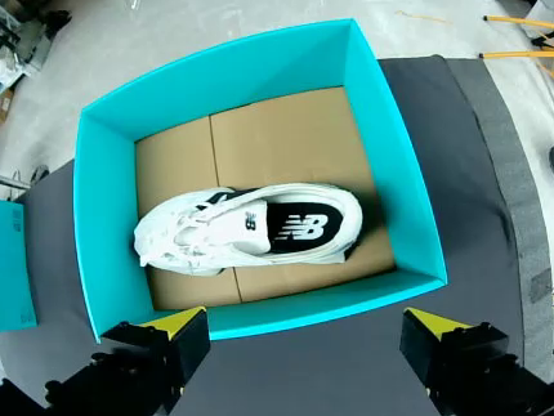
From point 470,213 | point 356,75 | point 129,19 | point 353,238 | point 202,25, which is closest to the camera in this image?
point 353,238

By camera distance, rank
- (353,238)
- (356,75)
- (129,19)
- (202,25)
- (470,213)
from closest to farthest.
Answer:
(353,238) → (356,75) → (470,213) → (202,25) → (129,19)

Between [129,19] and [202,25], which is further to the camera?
[129,19]

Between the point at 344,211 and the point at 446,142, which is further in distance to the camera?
the point at 446,142

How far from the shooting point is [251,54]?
282 mm

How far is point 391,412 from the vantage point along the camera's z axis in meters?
0.295

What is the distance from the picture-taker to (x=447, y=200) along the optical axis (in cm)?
33.3

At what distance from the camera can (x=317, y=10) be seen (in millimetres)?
1333

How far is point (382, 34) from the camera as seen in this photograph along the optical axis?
4.102 ft

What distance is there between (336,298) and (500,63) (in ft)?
6.071

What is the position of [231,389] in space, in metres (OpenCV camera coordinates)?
(-0.076, 0.269, 0.336)

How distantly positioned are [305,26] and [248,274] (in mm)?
315

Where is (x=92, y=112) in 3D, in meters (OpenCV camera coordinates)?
(-0.256, -0.129, 0.291)

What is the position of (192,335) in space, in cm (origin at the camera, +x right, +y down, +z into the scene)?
(-3.4, 4.8, 9.3)

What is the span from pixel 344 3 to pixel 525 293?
178.3cm

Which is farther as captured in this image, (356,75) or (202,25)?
(202,25)

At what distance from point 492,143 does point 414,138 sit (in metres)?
0.154

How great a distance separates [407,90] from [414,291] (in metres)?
0.323

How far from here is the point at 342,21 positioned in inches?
9.68

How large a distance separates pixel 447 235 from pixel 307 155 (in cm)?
23.0

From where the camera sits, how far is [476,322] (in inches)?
11.72

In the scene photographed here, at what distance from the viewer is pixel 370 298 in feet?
0.697

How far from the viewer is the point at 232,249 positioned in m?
0.267
